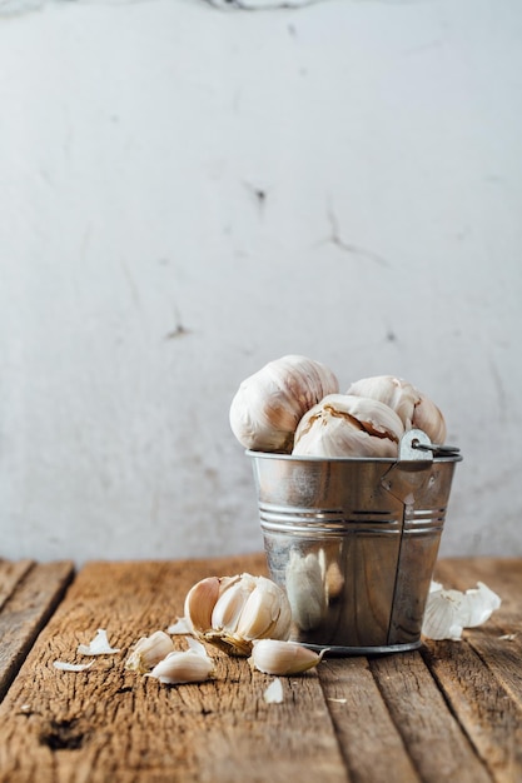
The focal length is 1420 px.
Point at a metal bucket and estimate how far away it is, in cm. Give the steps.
Position in the image: (354, 542)
Edges: (342, 654), (364, 459)
Apparent span = √((364 − 342)² + (654 − 459)²) = 196 px
Physical span ≈ 9.5 cm
Depth = focal length × physical span / apparent span = 1420 × 9.5 / 196 = 68.8 cm
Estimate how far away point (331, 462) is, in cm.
66.9
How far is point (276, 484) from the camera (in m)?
0.69
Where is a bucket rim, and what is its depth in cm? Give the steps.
Position in the image: (348, 459)
Edges: (245, 452), (461, 459)
Apparent span = √((461 − 245)² + (459 − 452)²) = 216 px
Physical span ≈ 10.5 cm
Depth = focal length × physical span / apparent span = 1420 × 10.5 / 216 = 69.0 cm
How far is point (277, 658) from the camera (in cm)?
64.3
